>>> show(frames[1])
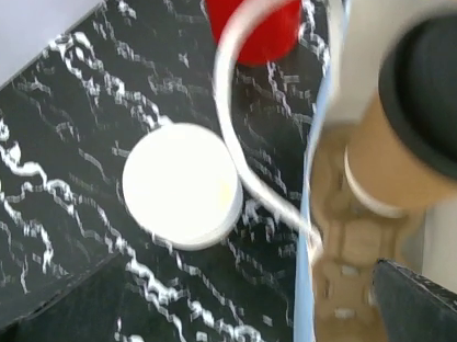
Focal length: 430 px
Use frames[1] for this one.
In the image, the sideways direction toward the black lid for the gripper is right.
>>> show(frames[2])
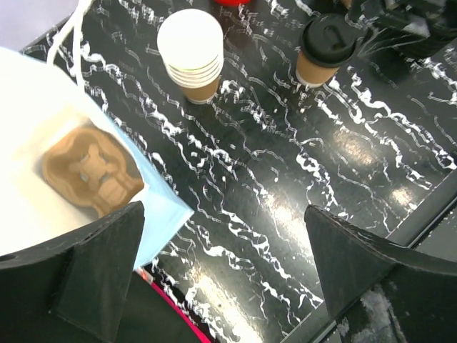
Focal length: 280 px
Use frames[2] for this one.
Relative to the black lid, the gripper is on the left.
